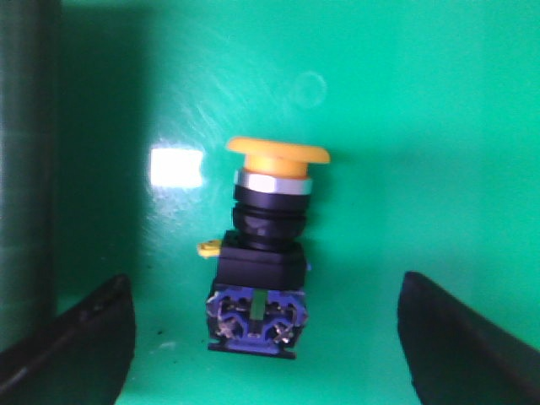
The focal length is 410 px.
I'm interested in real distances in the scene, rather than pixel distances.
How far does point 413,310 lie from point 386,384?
108mm

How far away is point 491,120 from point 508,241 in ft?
0.181

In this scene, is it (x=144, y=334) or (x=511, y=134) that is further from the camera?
(x=511, y=134)

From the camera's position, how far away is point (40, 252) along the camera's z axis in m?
0.117

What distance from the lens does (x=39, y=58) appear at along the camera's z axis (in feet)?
0.374

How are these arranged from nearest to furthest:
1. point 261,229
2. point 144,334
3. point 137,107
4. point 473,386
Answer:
point 473,386
point 144,334
point 261,229
point 137,107

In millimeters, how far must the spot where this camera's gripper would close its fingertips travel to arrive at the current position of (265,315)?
41

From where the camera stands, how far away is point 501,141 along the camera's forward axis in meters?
0.186

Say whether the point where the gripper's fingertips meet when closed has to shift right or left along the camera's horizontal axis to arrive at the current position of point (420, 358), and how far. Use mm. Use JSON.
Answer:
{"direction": "right", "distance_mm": 33}

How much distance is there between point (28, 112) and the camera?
0.112m

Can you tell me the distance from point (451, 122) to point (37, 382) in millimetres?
177

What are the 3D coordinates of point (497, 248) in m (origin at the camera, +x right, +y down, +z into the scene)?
(0.104, 0.025, 0.189)

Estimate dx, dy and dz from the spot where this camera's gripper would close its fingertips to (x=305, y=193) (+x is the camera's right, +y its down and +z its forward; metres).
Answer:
(0.011, -0.032, 0.039)

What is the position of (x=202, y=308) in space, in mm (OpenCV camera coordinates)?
(-28, 50, 181)

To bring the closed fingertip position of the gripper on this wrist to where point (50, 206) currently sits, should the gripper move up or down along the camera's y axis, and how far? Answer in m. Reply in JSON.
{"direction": "up", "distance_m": 0.028}

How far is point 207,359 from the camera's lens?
0.597 feet

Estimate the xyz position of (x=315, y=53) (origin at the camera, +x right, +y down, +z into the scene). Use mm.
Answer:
(21, -60, 180)

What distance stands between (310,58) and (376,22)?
0.106 ft

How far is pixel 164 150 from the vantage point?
17.6 centimetres

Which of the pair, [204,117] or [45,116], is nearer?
[45,116]

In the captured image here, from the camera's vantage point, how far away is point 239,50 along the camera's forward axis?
0.584ft

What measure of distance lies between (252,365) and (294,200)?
0.267 feet

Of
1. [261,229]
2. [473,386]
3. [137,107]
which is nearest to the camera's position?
[473,386]

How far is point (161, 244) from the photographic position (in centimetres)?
17.8

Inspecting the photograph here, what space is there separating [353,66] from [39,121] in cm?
12.5

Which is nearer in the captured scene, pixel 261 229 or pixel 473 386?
pixel 473 386

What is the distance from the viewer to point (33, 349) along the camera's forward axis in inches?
3.22
